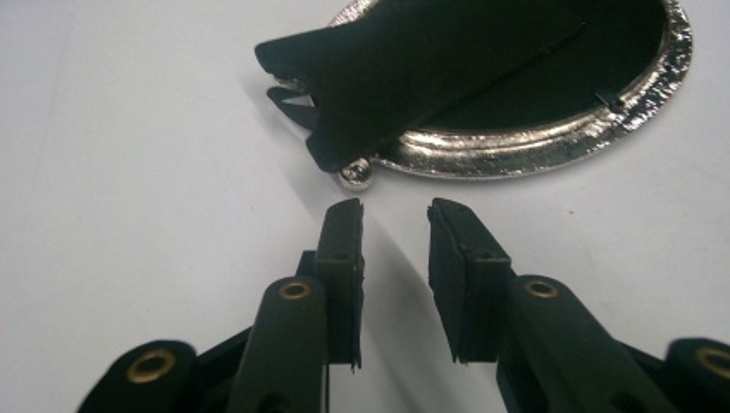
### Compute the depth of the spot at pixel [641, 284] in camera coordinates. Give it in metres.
That's 0.116m.

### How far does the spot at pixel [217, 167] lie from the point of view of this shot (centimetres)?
13.9cm from the camera.

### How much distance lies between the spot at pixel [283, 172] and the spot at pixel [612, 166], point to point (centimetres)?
Somewhere around 12.1cm.

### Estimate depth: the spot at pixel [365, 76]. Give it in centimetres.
The spot at pixel [365, 76] sits about 13.6cm away.

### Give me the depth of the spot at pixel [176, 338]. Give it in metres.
Close to 0.109m.

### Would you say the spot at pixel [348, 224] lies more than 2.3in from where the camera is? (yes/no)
yes

